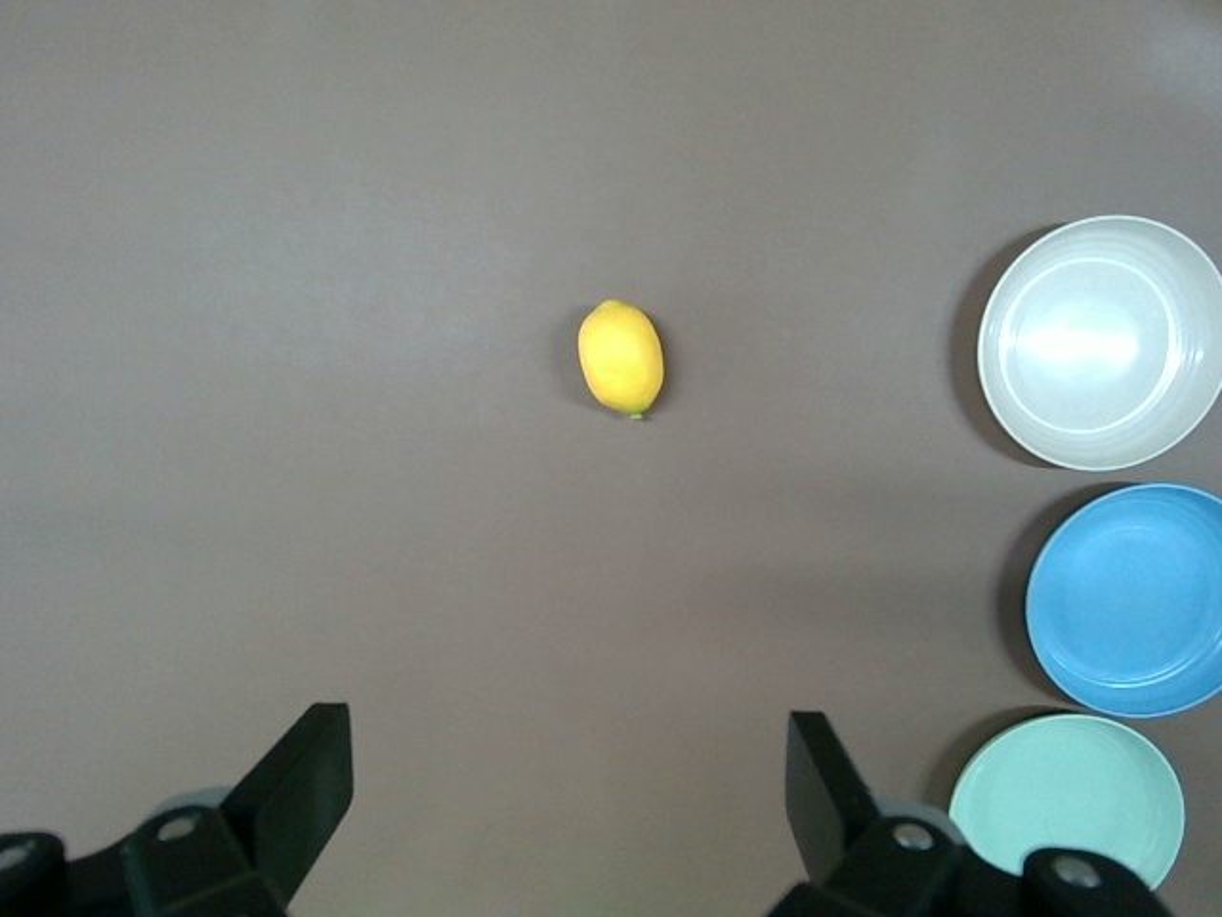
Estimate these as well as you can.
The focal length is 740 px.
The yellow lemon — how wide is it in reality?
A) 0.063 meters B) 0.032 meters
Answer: A)
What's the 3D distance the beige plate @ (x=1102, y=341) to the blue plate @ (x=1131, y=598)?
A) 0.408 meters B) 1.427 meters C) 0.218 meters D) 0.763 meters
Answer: C)
